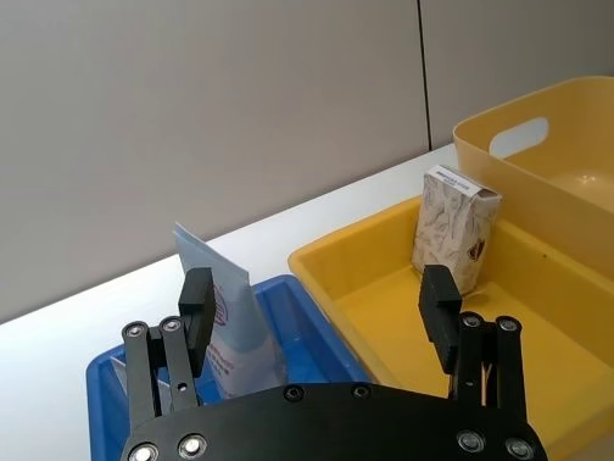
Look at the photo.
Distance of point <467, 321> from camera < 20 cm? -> yes
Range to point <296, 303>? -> 40.9 cm
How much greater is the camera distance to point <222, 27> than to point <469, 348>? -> 39.1 cm
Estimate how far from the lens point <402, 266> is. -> 48.9 cm
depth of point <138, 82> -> 51.7 cm
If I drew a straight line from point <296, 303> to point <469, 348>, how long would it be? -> 26.9 cm
